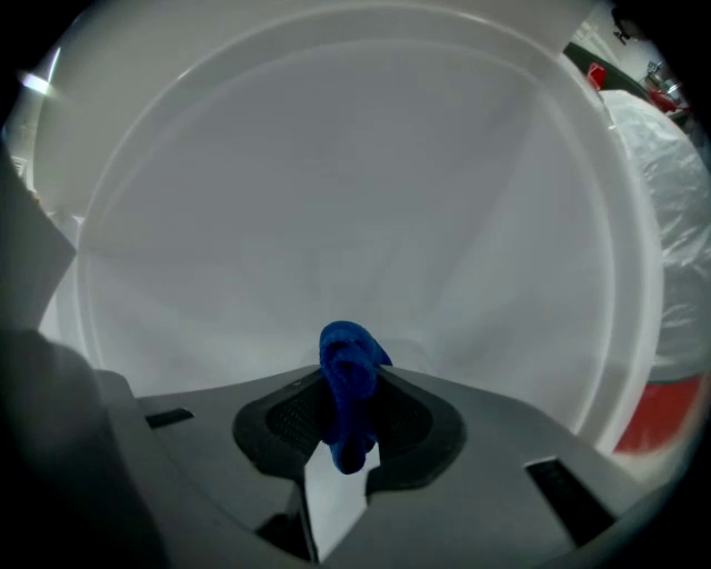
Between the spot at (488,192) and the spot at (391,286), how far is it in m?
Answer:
0.148 m
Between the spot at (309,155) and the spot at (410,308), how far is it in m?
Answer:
0.197 m
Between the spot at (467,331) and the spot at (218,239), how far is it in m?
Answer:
0.307 m
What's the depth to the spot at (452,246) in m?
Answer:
0.156 m
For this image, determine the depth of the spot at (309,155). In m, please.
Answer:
0.154 m
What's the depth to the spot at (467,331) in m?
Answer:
0.160 m
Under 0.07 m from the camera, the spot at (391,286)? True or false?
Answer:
false
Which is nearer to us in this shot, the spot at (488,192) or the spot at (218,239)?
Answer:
the spot at (488,192)
